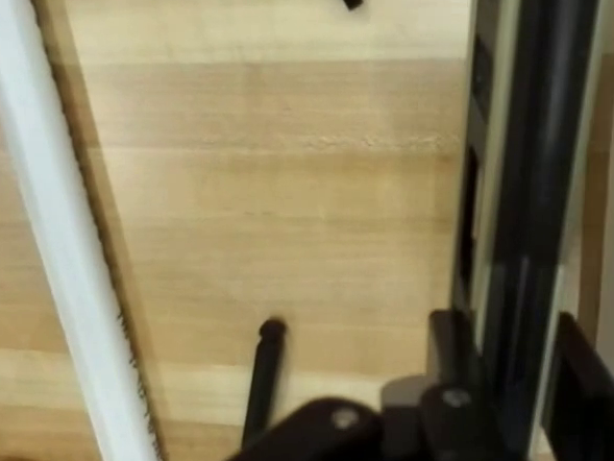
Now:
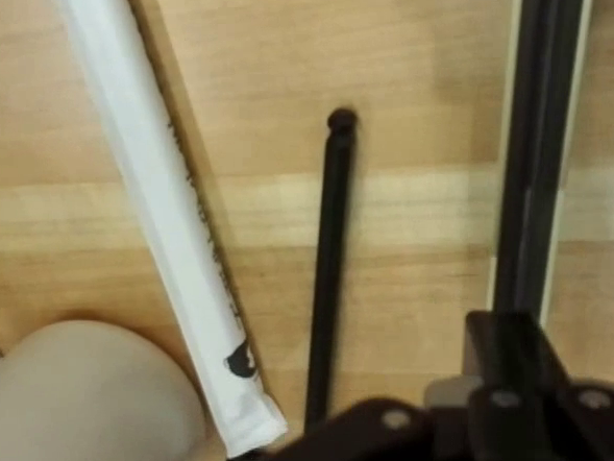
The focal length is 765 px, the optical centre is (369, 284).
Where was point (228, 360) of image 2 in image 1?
out of view
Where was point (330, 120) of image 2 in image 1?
[263, 327]
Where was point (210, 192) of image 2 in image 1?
[149, 371]
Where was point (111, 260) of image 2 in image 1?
[52, 417]
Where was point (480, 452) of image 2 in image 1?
on the gripper
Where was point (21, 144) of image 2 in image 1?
out of view
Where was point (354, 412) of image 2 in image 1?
on the gripper
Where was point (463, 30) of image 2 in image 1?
[380, 271]
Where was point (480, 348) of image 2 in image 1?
on the gripper
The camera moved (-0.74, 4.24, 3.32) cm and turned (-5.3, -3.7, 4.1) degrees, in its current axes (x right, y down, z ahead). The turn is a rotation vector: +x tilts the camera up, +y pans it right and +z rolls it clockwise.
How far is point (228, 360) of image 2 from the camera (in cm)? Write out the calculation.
In image 1: out of view, so can't triangulate
Depth ≈ 28.4 cm
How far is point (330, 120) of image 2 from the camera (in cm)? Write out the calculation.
In image 1: (263, 327)
Lens distortion: small
Without the rotation = (263, 327) rotated by (5.3, 3.7, -4.1) degrees = (314, 262)
Parallax in y = 262 - 120 = 142 px
Pixels from centre = 262 - 284 = -22 px
Depth = (focal length * move down - pixels from centre * move ahead) / parallax = (765 * 4.24 - (-22) * 3.32) / 142 = (3243.6 - (-73.04)) / 142 = 3316.64 / 142 = 23.4 cm
